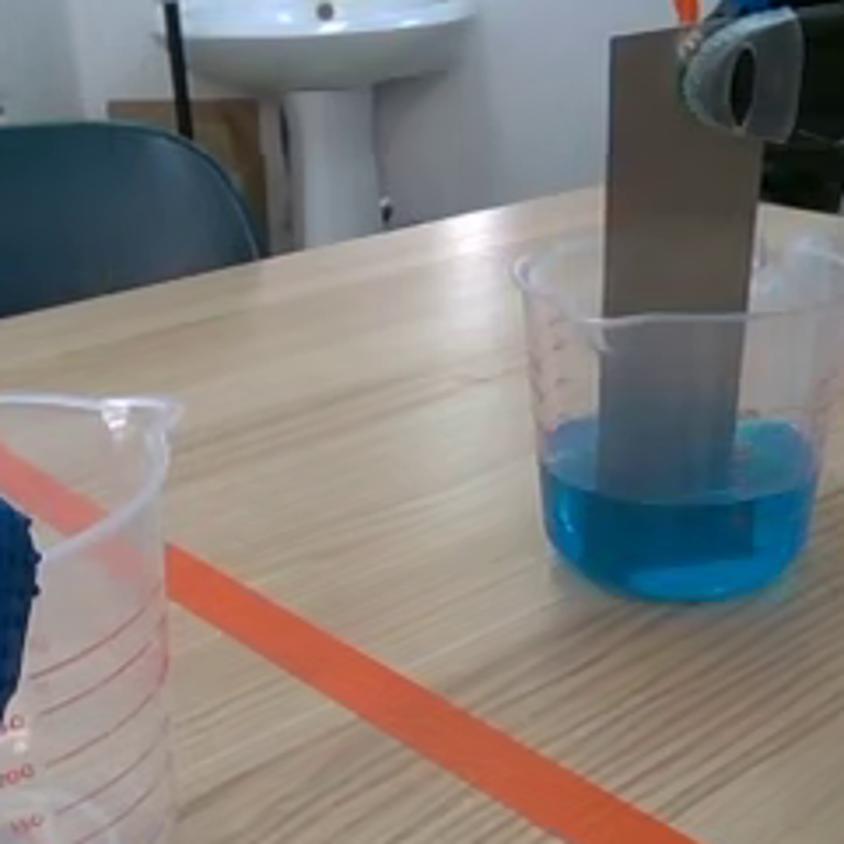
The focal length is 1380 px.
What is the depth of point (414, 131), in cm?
276.8
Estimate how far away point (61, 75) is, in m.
2.578
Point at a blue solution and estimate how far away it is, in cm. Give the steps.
Location: (730, 544)
Edges: (544, 511), (810, 511)
Apparent span = 810 − 544 = 266 px
Actual span ≈ 7.4 cm
Depth = focal length × actual span / apparent span = 1380 × 7.4 / 266 = 38.4 cm
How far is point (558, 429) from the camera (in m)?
0.376
